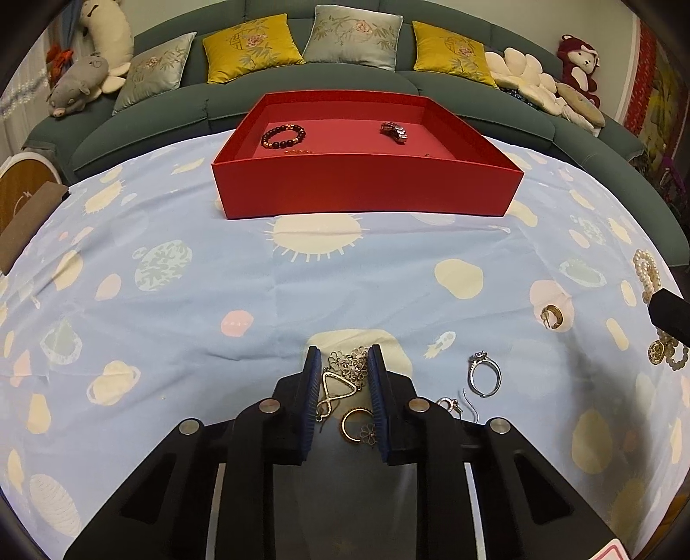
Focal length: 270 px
<question>Between the spot at x=180, y=225 and the spot at x=362, y=156, which is further from where the shot was taken?</question>
<answer>The spot at x=180, y=225</answer>
<question>Between the spot at x=414, y=211 and the spot at x=449, y=337, which is further from where the shot was taken?</question>
<answer>The spot at x=414, y=211</answer>
<question>Between the spot at x=202, y=210 and the spot at x=188, y=384, which is further from where the shot was taken?</question>
<answer>The spot at x=202, y=210</answer>
<question>From where this photo was taken, how far away is the spot at x=510, y=349, in meters?</question>
<answer>0.131 m</answer>
<question>Find the distance between the spot at x=510, y=349 and the spot at x=202, y=210. Answer in meters.</question>
<answer>0.248 m</answer>
<question>From the spot at x=449, y=337, how far is the spot at x=188, y=384, in meters?</question>
<answer>0.139 m</answer>
